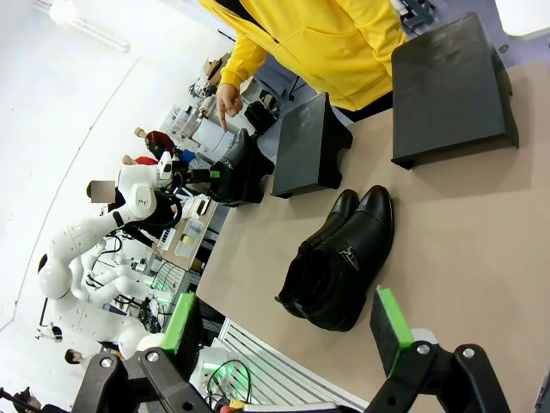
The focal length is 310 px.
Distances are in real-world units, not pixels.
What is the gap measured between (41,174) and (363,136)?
5456mm

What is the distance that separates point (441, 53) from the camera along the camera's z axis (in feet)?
1.383

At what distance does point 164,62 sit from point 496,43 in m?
5.821

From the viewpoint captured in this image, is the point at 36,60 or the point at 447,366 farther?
the point at 36,60

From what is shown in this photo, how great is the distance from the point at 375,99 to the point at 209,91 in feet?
15.712

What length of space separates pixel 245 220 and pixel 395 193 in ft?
2.114

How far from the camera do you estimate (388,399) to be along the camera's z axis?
0.075 meters

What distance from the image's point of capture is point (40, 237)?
4.051 metres

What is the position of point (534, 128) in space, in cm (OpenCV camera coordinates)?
(38.3, -12.4, 33.4)

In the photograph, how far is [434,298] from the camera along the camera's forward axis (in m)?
0.390

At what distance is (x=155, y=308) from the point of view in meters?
2.123

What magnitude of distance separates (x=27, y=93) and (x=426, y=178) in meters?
6.271

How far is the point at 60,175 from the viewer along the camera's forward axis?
4.418 metres

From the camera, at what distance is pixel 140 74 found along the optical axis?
5.400 m

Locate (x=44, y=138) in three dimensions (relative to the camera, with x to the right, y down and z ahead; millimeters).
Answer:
(-4028, -1279, 4250)

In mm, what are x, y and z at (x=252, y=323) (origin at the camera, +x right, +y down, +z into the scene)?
(-60, 284, 758)

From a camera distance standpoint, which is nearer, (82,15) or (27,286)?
(27,286)

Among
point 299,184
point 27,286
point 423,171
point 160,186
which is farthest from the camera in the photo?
point 27,286

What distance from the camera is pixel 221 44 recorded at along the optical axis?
518.1 cm

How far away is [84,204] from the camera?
459.9 cm

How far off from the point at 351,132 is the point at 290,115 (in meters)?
0.191

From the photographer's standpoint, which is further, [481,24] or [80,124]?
[80,124]

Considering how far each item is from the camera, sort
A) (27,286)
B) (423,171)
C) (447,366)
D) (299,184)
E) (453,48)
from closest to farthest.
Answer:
(447,366) < (453,48) < (423,171) < (299,184) < (27,286)
